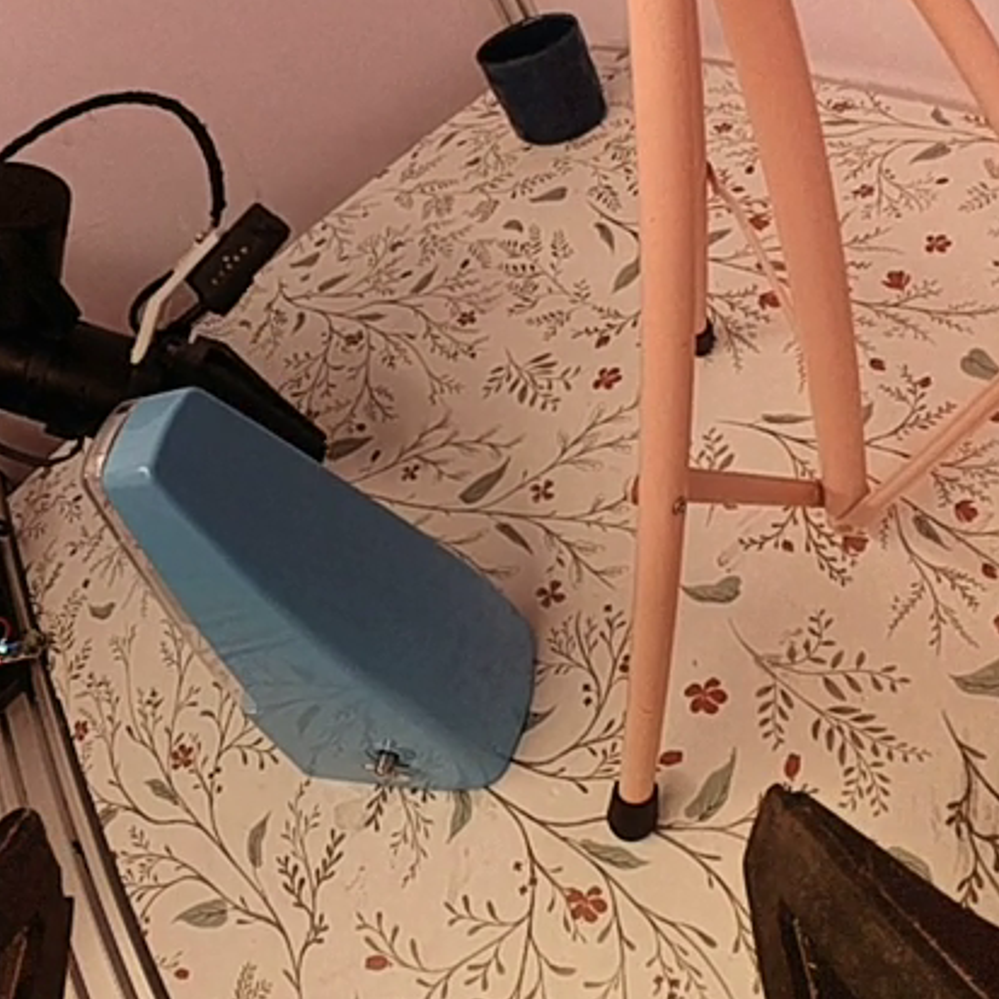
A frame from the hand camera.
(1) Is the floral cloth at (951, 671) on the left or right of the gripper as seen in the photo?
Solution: Right.
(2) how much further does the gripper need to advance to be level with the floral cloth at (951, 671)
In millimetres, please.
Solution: About 134 millimetres.
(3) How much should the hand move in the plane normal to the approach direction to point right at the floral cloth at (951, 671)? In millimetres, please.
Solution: Right: 213 millimetres, down: 105 millimetres.
